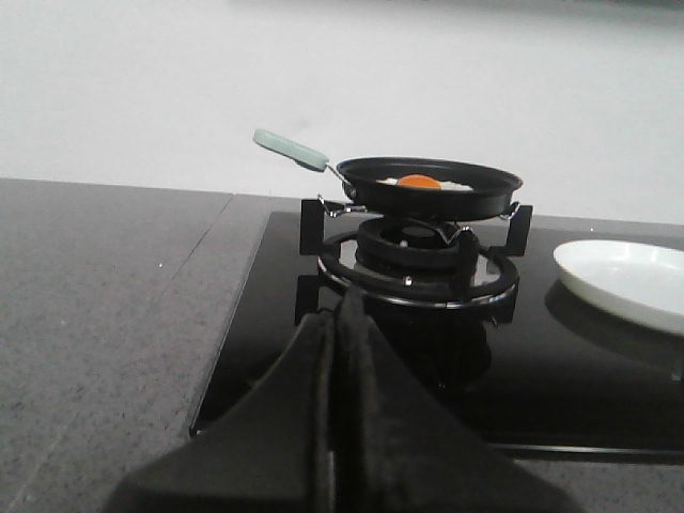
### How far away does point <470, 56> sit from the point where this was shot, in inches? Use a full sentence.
In camera coordinates, point <470, 56> has a depth of 27.4 inches.

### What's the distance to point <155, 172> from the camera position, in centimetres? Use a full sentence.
Along the camera's viewing axis, point <155, 172> is 72.9 centimetres out.

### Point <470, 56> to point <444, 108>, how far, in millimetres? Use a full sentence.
The distance from point <470, 56> to point <444, 108> is 74 millimetres.

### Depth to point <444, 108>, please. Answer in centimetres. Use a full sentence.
Point <444, 108> lies at roughly 71.5 centimetres from the camera.

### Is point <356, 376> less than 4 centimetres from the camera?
Nope.

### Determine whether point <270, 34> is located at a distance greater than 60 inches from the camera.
Nope.

